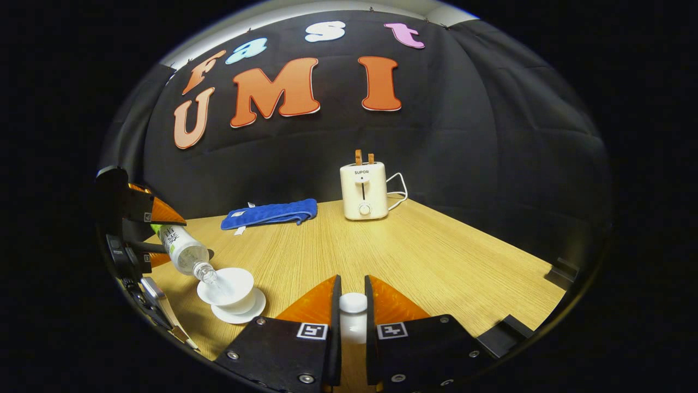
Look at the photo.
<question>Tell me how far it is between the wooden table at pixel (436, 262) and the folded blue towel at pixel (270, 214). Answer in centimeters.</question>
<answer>50.0 cm</answer>
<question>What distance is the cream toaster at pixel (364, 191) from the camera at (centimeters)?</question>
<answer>45.2 cm</answer>
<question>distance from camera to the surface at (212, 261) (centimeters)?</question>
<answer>27.9 cm</answer>
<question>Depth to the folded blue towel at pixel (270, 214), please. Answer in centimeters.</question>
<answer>53.2 cm</answer>
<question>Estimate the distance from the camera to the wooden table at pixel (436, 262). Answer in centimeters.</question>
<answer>24.2 cm</answer>
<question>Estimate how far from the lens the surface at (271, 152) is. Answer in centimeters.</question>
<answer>60.3 cm</answer>
